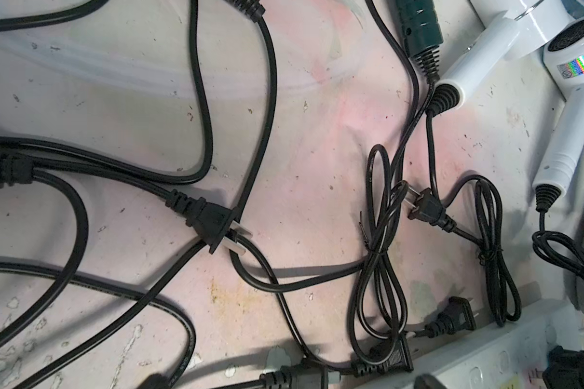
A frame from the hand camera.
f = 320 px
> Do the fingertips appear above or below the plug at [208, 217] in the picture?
Below
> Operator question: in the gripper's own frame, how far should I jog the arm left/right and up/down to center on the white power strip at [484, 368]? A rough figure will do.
16 cm to the right / 15 cm down
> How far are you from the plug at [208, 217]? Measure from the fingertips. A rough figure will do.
About 11 cm
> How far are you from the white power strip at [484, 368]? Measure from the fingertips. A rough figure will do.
About 25 cm
